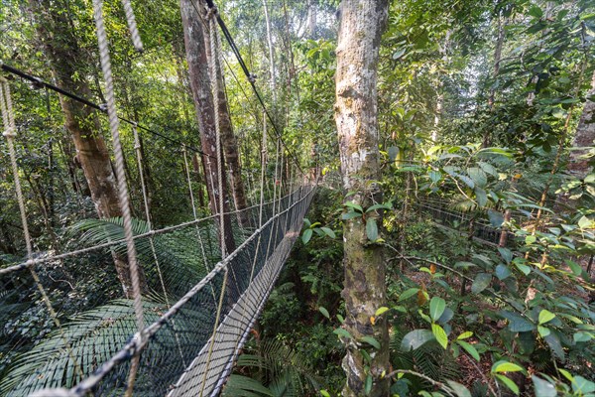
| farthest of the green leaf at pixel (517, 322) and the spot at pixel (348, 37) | the spot at pixel (348, 37) |
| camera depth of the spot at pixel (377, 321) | 4.9 ft |
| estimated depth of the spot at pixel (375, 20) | 4.8 ft |
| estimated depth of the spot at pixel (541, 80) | 5.5 ft |
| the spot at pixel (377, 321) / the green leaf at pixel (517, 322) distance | 1.9 ft |
